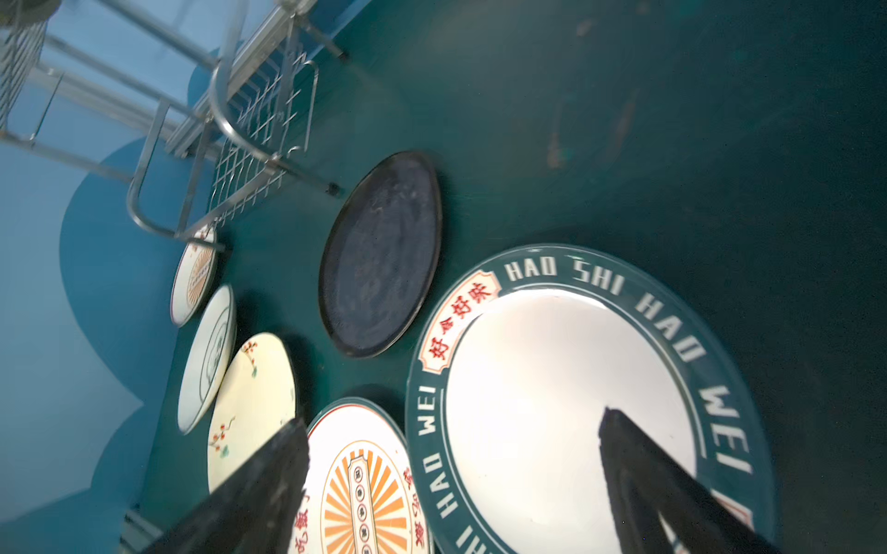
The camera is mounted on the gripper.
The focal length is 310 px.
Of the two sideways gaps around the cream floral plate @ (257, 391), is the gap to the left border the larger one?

No.

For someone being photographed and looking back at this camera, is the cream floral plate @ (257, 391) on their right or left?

Right.

